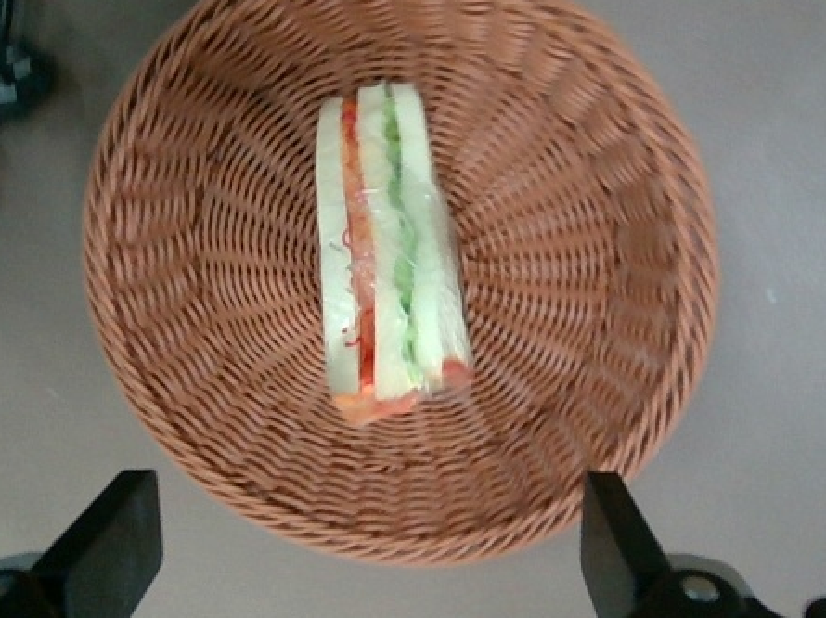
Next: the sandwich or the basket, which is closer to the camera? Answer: the sandwich
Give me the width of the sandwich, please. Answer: 5.5 cm
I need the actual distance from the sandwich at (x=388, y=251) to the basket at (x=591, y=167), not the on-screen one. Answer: 12.1 cm
